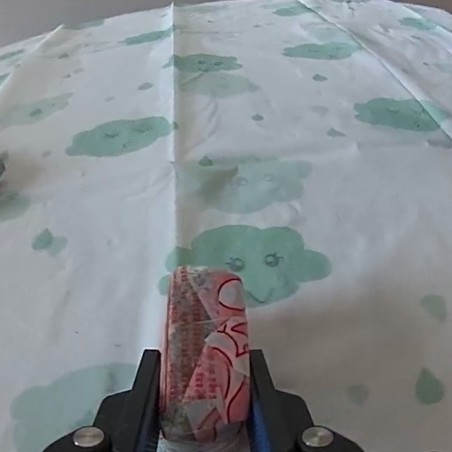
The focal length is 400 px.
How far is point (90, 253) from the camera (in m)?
0.175
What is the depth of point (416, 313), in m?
0.134
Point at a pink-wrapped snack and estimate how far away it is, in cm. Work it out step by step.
Position in the image: (206, 382)
Edges: (164, 353), (248, 357)
Apparent size = √((248 - 164)² + (357 - 353)²) = 84 px
True size ≈ 2.2 cm
Depth = focal length · true size / apparent size = 400 · 2.2 / 84 = 10.5 cm
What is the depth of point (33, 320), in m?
0.154
